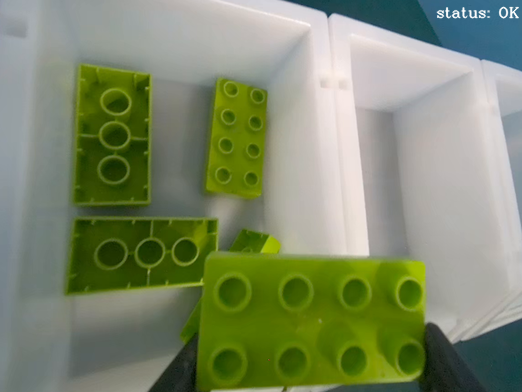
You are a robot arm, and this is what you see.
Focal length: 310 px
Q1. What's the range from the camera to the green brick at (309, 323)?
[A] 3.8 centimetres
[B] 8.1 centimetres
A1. B

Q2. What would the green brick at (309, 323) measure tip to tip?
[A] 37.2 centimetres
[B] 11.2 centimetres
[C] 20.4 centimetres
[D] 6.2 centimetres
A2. D

